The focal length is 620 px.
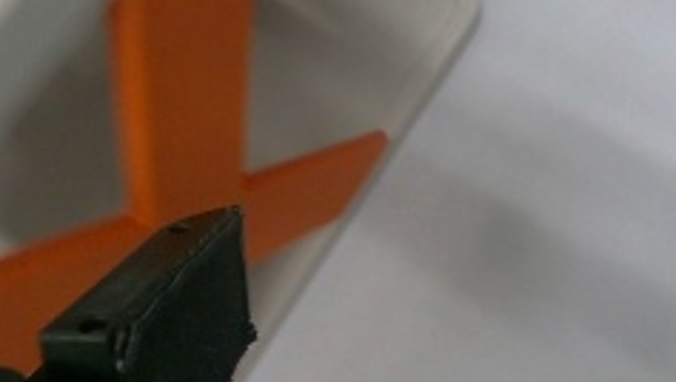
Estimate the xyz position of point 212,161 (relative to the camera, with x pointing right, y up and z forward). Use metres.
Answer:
(-0.031, 0.007, 0.163)

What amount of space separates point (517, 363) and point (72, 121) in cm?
21.5

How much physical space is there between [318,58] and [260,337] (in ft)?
0.390

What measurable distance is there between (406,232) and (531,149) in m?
0.061

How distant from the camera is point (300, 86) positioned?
0.270m

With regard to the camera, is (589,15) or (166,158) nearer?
(166,158)

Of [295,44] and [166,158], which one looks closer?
[166,158]

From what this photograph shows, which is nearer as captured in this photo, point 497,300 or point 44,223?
point 497,300

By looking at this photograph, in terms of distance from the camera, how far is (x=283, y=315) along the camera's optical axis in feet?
0.808

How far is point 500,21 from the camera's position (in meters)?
0.266

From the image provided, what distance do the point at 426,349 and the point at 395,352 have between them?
0.040ft

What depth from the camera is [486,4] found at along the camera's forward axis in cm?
27.1

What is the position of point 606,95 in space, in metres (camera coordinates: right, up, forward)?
(0.111, 0.040, 0.245)

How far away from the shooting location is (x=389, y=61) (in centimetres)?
26.4

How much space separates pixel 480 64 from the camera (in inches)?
10.33

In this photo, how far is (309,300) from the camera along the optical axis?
0.814 ft

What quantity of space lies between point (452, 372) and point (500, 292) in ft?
0.116

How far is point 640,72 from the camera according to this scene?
24.5 cm

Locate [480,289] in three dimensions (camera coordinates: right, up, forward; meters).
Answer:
(0.055, -0.038, 0.234)

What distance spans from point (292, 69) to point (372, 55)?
0.114ft

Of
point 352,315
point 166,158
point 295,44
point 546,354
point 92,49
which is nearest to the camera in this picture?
point 166,158

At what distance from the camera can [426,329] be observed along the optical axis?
0.767 ft

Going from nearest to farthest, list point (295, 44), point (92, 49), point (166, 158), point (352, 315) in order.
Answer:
point (166, 158) < point (352, 315) < point (295, 44) < point (92, 49)
